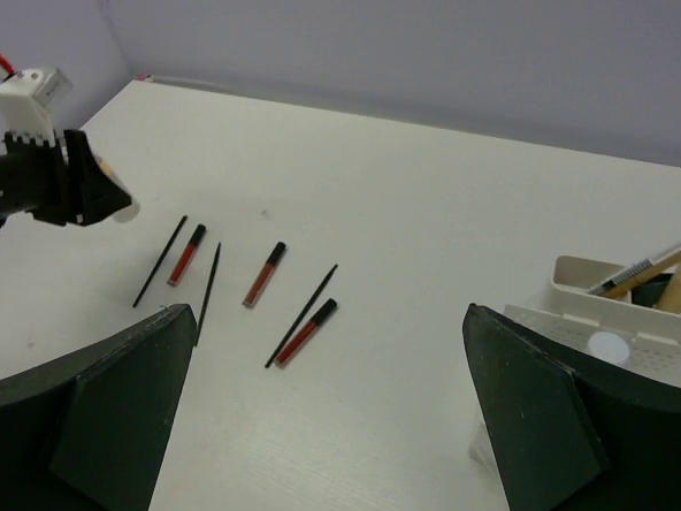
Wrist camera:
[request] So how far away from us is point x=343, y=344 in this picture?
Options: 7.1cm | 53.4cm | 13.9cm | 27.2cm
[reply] 53.4cm
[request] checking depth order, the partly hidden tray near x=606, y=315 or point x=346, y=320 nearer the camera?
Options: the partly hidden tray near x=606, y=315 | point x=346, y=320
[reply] the partly hidden tray near x=606, y=315
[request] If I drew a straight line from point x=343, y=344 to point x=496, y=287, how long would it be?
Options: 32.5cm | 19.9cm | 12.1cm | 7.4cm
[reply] 19.9cm
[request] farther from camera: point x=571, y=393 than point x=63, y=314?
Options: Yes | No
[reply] No
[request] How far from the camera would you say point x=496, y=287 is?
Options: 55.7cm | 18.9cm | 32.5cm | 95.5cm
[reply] 55.7cm
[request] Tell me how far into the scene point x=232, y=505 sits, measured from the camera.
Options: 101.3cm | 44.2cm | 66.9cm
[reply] 44.2cm
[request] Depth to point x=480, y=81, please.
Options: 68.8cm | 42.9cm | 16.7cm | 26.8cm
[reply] 68.8cm
